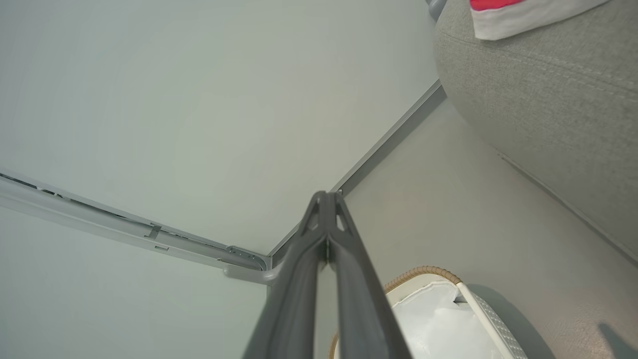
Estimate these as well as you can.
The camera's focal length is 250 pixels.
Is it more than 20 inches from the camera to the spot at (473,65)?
No.

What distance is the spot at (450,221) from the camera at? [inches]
20.8

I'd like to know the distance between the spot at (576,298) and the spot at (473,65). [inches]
14.1

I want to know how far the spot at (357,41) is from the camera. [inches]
21.9

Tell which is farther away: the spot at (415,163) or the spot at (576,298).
spot at (415,163)

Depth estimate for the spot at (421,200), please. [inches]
23.9

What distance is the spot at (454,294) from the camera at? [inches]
14.6

